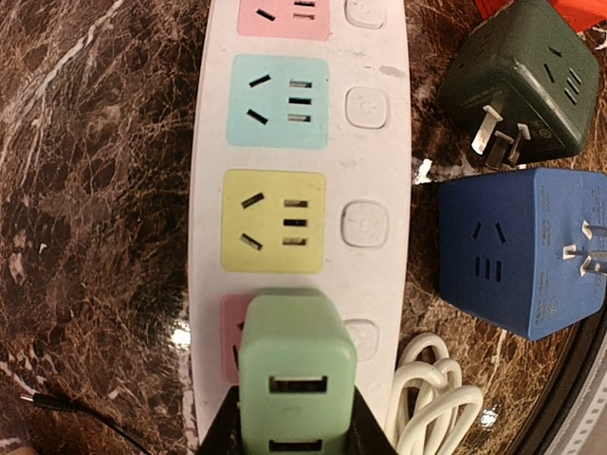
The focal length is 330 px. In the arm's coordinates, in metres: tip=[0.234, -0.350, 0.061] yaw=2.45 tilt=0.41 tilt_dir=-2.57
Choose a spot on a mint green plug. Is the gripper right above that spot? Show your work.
Mint green plug: at (298, 351)
Going straight down, the gripper lands at: (303, 401)
Gap right in the image ~ -0.004 m
Gap up in the image ~ 0.030 m
Image right, in the arm's axes = (cos(yaw), sin(yaw)) = (cos(2.45), sin(2.45)) = (-0.770, 0.638)
Image up, in the arm's axes = (-sin(yaw), cos(yaw)) = (-0.638, -0.770)
Move = gap right * image right + gap up * image up = -0.004 * (-0.770, 0.638) + 0.030 * (-0.638, -0.770) = (-0.016, -0.026) m
New position = tip + move = (0.234, -0.350) + (-0.016, -0.026) = (0.218, -0.376) m
Distance to move = sqrt((-0.016)**2 + (-0.026)**2) = 0.031 m
Lined up (within 0.02 m)? 0.031 >= 0.02, so no
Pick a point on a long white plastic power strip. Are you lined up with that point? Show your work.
Long white plastic power strip: at (344, 133)
Going straight down, the gripper lands at: (303, 401)
Gap right in the image ~ 0.019 m
Gap up in the image ~ 0.086 m
Image right, in the arm's axes = (cos(yaw), sin(yaw)) = (cos(2.45), sin(2.45)) = (-0.770, 0.638)
Image up, in the arm's axes = (-sin(yaw), cos(yaw)) = (-0.638, -0.770)
Move = gap right * image right + gap up * image up = 0.019 * (-0.770, 0.638) + 0.086 * (-0.638, -0.770) = (-0.069, -0.054) m
New position = tip + move = (0.234, -0.350) + (-0.069, -0.054) = (0.165, -0.404) m
Distance to move = sqrt((-0.069)**2 + (-0.054)**2) = 0.088 m
Lined up (within 0.02 m)? 0.088 >= 0.02, so no
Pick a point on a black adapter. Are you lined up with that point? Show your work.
Black adapter: at (522, 81)
Going straight down, the gripper lands at: (303, 401)
Gap right in the image ~ 0.082 m
Gap up in the image ~ 0.105 m
Image right, in the arm's axes = (cos(yaw), sin(yaw)) = (cos(2.45), sin(2.45)) = (-0.770, 0.638)
Image up, in the arm's axes = (-sin(yaw), cos(yaw)) = (-0.638, -0.770)
Move = gap right * image right + gap up * image up = 0.082 * (-0.770, 0.638) + 0.105 * (-0.638, -0.770) = (-0.130, -0.029) m
New position = tip + move = (0.234, -0.350) + (-0.130, -0.029) = (0.104, -0.379) m
Distance to move = sqrt((-0.130)**2 + (-0.029)**2) = 0.133 m
Lined up (within 0.02 m)? 0.133 >= 0.02, so no
